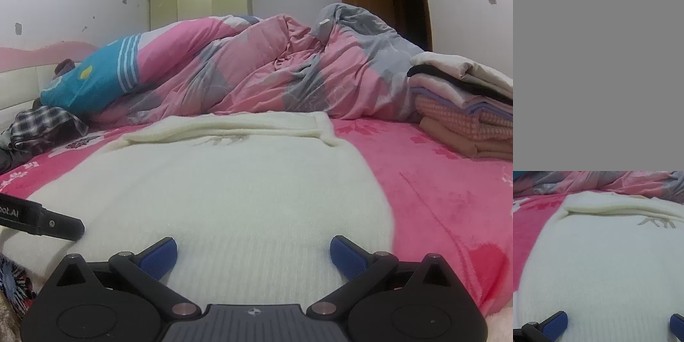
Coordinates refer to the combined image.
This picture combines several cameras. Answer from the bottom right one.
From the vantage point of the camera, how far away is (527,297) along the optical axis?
153mm

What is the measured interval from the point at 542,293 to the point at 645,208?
1.072ft

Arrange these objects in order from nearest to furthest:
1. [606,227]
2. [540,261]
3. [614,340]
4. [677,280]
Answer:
1. [614,340]
2. [677,280]
3. [540,261]
4. [606,227]

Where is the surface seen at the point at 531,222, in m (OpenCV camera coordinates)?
(-0.160, -0.084, 0.354)

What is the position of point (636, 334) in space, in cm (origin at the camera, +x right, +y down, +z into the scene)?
(3.2, 6.7, 12.3)

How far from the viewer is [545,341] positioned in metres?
0.072

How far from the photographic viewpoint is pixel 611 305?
0.150 meters

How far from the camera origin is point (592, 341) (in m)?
0.119

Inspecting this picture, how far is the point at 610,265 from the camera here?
0.203 metres

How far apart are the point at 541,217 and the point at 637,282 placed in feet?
1.009

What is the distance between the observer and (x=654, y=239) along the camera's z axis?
27.2 cm

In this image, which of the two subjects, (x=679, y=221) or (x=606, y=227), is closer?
(x=606, y=227)

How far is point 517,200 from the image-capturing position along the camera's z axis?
55.3cm

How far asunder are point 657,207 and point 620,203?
10.0 cm

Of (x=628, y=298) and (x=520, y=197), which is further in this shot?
(x=520, y=197)

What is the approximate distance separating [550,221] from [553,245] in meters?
0.094

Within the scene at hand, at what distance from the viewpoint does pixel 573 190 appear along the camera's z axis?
594mm

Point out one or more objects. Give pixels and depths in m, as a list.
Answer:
- cream knitted sweater (631, 264): 0.205 m
